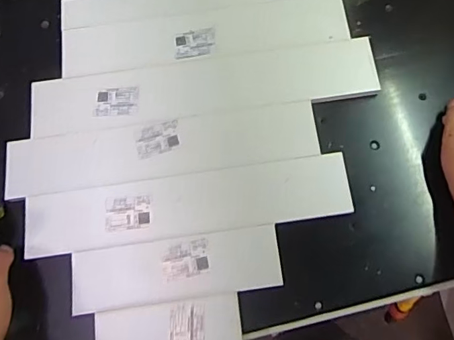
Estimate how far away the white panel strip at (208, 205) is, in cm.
58.0
